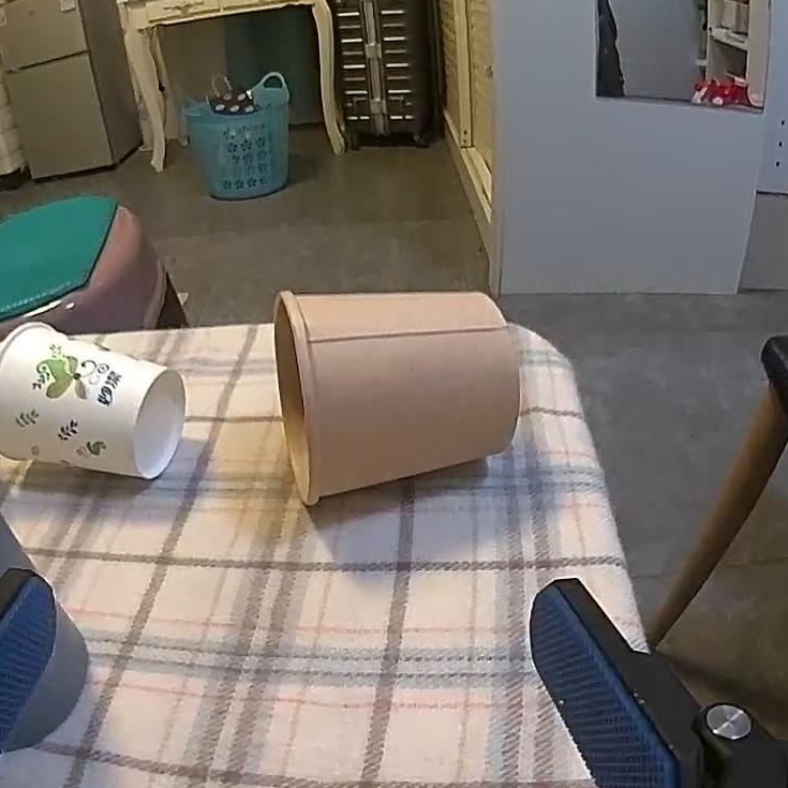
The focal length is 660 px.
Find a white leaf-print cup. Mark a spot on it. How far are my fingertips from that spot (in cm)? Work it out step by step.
Where the fingertips would meet: at (302, 580), depth: about 12.9 cm
White leaf-print cup: at (82, 401), depth: about 28.8 cm
Ahead = object depth - fingertip depth = 28.8 - 12.9 = 15.9 cm
Right of the fingertips: about -9.8 cm
Down from the fingertips: about -3.5 cm
Distance = sqrt(ahead^2 + right^2 + down^2) = sqrt(15.9^2 + (-9.8)^2 + (-3.5)^2) = 19.0 cm
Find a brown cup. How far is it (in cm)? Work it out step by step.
Pixel: (392, 396)
Edge pixels: (394, 294), (405, 478)
Size in the image = sqrt((405 - 394)^2 + (478 - 294)^2) = 184 px
Physical size: about 7.4 cm
Distance from the camera = focal length * physical size / size in the image = 660 * 7.4 / 184 = 26.5 cm
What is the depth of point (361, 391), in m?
0.24
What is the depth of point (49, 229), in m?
0.75
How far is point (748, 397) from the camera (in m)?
1.06
